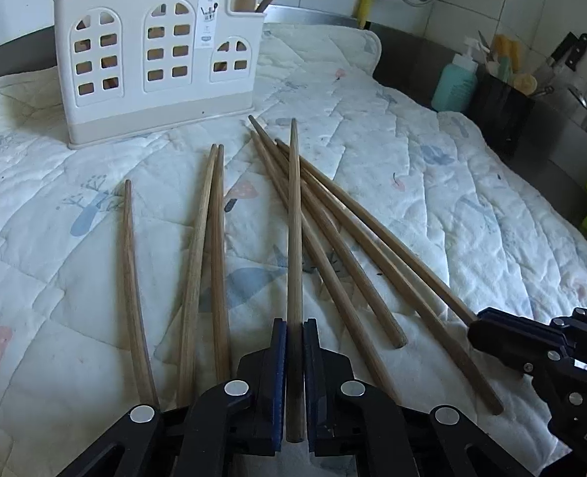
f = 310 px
**Estimate the extra distance from the camera to the spot at x=549, y=194 compared with the spot at x=224, y=395. Give it in mm. No need to be exact. Spell it out.**
Two hundred seventy-six millimetres.

**For this image, determine the depth of the spot at x=418, y=277. Give it in mm. No need to be exact. Spell it out.**
One hundred sixty-seven millimetres.

**Depth estimate for the spot at x=275, y=206, please. Give it in mm. No need to be exact. Spell it out.**
One hundred ninety millimetres.

**Is the spot at x=391, y=188 in excess of 100 millimetres from the lens?**
Yes.

**Need depth of the spot at x=393, y=159 from the camera. Give it in mm. No need to be exact. Spell it out.**
Two hundred sixty-eight millimetres.

**Please tell me the depth of the spot at x=324, y=459 as seen from the camera. Give it in mm. No need to be exact. Spell it out.**
Ninety-three millimetres.

